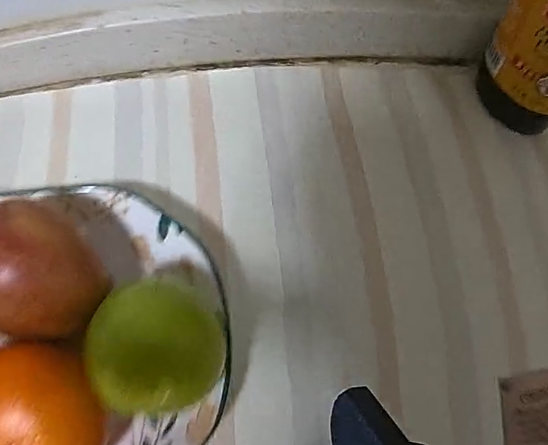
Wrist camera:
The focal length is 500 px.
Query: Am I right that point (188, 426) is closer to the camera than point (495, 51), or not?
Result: yes
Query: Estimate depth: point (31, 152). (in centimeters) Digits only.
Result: 26.8
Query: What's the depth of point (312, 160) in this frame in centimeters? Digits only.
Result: 28.0
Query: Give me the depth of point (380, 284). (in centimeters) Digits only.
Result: 25.2
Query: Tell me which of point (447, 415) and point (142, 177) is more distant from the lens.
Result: point (142, 177)
